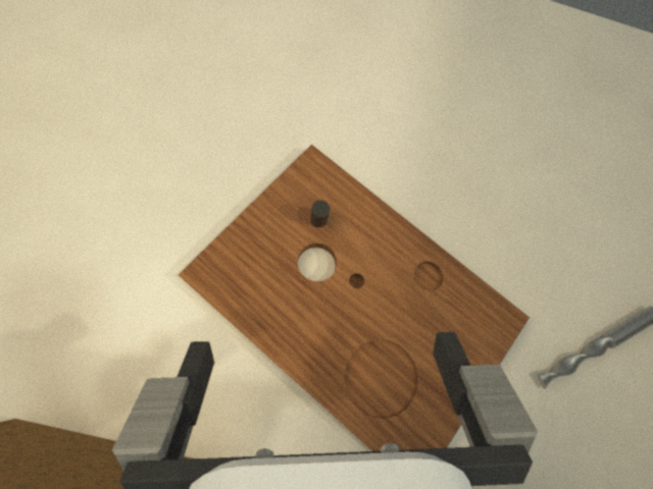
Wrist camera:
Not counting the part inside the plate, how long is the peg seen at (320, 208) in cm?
2.0
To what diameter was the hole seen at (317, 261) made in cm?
2.6
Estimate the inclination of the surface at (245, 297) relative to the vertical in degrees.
90
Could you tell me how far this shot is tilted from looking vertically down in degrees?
18
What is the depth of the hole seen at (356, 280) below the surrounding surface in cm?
1.0
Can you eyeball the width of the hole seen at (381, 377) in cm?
4.5
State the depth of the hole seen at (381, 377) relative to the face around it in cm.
0.4
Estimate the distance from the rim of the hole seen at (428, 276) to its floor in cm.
0.5
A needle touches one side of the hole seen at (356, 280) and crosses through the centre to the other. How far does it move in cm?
1.0
